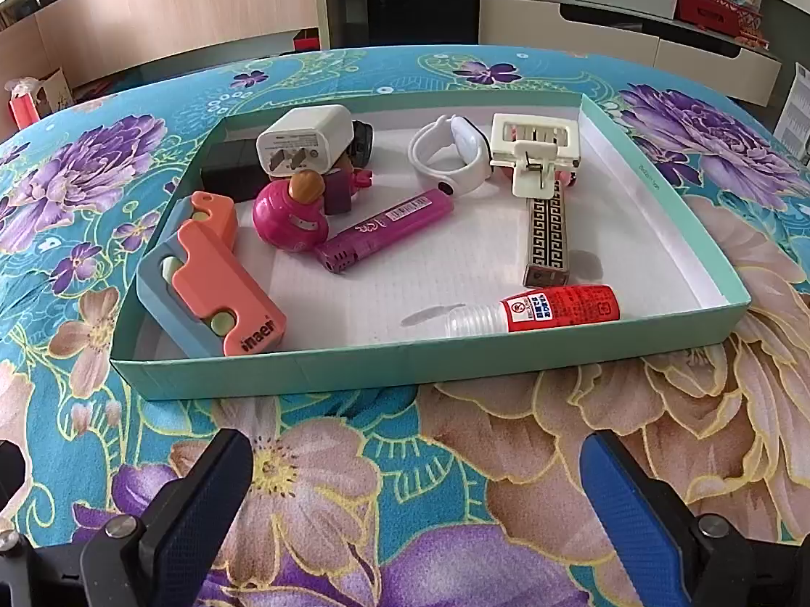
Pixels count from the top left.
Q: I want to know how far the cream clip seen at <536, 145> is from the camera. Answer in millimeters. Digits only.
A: 213
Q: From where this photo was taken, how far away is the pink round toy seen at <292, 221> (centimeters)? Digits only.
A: 20.9
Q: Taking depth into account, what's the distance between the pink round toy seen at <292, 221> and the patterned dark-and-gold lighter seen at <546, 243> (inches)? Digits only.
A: 4.9
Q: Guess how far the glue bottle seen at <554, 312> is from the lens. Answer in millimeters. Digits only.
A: 179
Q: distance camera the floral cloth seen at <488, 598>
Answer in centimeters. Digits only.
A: 12.6
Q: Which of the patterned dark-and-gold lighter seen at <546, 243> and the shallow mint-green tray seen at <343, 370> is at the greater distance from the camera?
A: patterned dark-and-gold lighter
